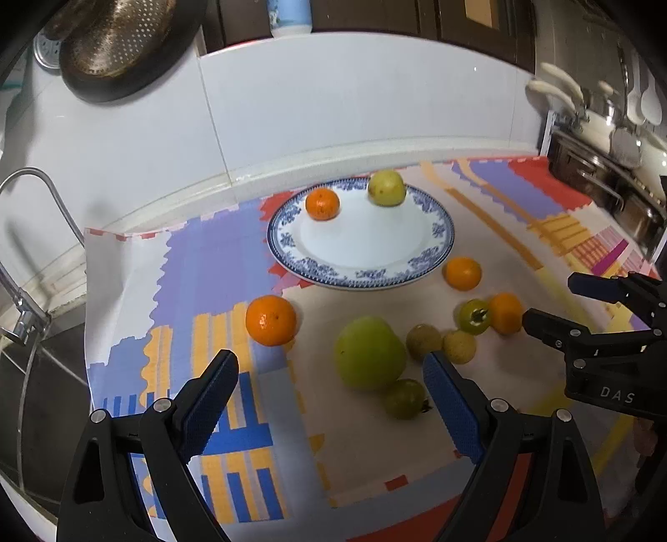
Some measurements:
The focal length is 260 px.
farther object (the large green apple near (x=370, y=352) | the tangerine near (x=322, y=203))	The tangerine
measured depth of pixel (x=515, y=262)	0.234 metres
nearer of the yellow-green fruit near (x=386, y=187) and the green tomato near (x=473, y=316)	The green tomato
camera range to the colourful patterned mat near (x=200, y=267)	0.278 metres
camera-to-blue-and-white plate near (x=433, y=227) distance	0.271 metres
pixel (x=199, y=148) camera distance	0.285 metres
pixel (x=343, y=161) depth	0.354 metres
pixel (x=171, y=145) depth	0.265 metres
